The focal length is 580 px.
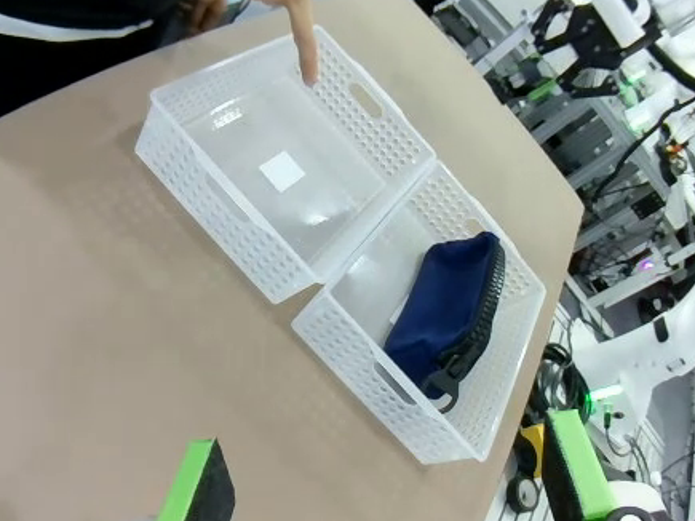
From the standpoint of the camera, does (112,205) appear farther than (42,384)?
Yes

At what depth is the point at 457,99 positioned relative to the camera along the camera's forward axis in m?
0.958

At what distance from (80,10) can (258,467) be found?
0.501m

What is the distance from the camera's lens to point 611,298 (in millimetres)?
2742

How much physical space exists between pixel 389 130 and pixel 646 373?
2.118 ft

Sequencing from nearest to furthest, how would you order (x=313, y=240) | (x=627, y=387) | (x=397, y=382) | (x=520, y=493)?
(x=397, y=382)
(x=313, y=240)
(x=520, y=493)
(x=627, y=387)

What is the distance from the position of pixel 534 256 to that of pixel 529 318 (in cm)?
25.0

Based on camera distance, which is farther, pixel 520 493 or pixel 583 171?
pixel 583 171

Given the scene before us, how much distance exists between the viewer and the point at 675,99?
2374 millimetres

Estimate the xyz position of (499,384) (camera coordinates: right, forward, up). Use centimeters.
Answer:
(15.7, 57.3, -12.6)

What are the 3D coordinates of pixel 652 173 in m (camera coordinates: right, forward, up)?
(1.322, 2.258, 0.382)

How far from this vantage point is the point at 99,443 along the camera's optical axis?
36.5 centimetres

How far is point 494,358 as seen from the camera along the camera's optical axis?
2.048 feet

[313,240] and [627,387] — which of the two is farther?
[627,387]

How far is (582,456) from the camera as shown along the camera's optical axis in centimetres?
11.1

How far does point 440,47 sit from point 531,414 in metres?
0.677

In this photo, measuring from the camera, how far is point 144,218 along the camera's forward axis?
47.4 cm

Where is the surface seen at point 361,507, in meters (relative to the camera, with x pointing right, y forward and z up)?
(0.014, 0.473, -0.214)

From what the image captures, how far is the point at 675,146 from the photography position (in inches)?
98.27

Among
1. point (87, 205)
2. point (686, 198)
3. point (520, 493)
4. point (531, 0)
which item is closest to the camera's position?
point (87, 205)

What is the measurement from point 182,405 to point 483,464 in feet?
1.122

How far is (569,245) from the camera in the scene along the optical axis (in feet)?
3.211

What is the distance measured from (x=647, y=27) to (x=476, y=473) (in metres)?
0.505
